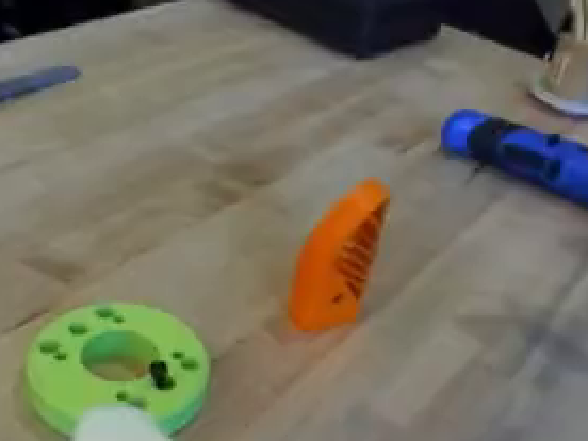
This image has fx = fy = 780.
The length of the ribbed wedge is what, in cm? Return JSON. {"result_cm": 9.0}
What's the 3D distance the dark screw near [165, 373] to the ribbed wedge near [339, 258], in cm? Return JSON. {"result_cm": 11.8}
